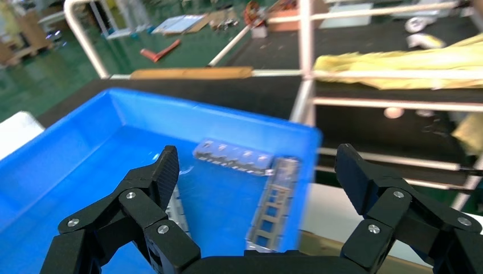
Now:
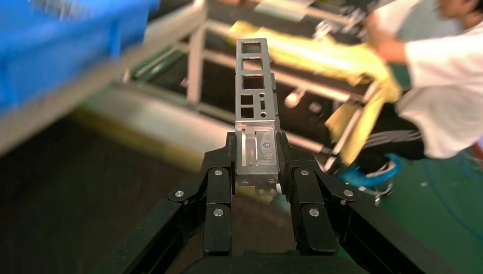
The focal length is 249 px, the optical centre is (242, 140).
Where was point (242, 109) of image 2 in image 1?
moved
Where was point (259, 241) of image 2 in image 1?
out of view
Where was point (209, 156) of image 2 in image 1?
on the gripper
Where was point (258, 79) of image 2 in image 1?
moved
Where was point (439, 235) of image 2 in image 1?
out of view
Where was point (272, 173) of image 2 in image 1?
moved
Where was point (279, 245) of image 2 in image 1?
out of view
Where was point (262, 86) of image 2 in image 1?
moved
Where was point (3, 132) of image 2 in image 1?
out of view
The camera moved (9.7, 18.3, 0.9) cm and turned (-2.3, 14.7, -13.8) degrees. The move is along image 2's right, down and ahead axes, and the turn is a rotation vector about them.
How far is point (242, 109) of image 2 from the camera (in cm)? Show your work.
Same point in image 1: it moved, so can't triangulate
Estimated depth ≈ 17.8 cm
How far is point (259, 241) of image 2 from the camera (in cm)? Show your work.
Same point in image 1: out of view, so can't triangulate
Estimated depth ≈ 36.6 cm
